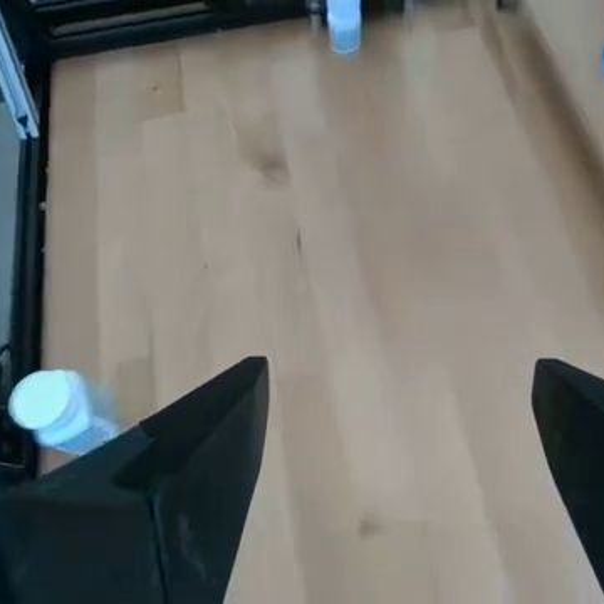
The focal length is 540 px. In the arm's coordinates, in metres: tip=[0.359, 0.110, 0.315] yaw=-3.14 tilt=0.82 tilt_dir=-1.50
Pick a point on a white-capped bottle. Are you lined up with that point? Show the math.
White-capped bottle: at (57, 405)
Where the gripper would land, going straight down: (391, 518)
Offset right in the image: about -0.218 m
Offset up in the image: about 0.061 m
Image right, in the arm's axes = (cos(yaw), sin(yaw)) = (cos(-3.14), sin(-3.14)) = (-1.000, -0.002)
Image up, in the arm's axes = (-sin(yaw), cos(yaw)) = (0.002, -1.000)
Move = offset right * image right + offset up * image up = -0.218 * (-1.000, -0.002) + 0.061 * (0.002, -1.000) = (0.218, -0.061) m
Goal = tip + move = (0.359, 0.110) + (0.218, -0.061) = (0.577, 0.049) m
Length of the move = sqrt(0.218^2 + (-0.061)^2) = 0.226 m
Lined up (within 0.02 m)? 0.226 >= 0.02, so no
